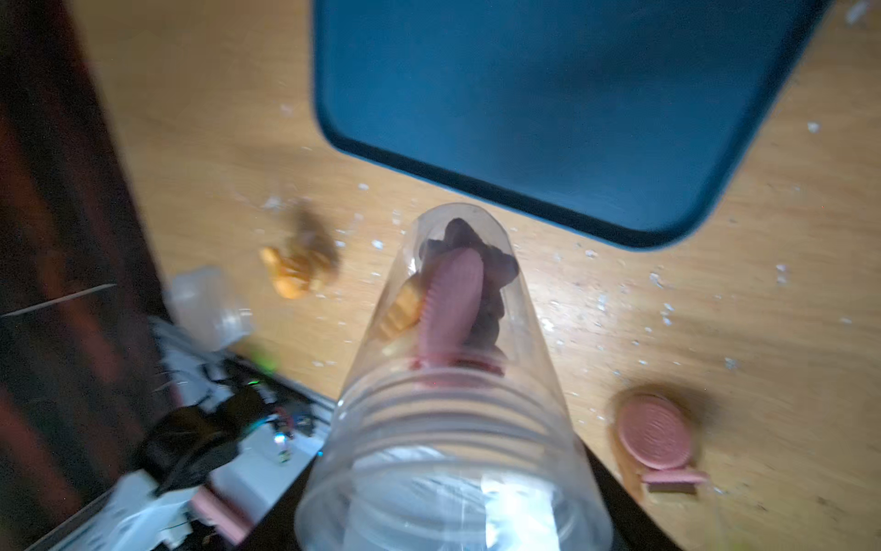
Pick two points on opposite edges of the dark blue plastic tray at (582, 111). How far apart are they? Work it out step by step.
Real span ≈ 30.7 cm
Edge pixels: (320, 124), (759, 124)
Span in the image = 759 − 320 = 439 px
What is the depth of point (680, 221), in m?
0.19
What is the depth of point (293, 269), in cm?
30.1
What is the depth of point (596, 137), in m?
0.20
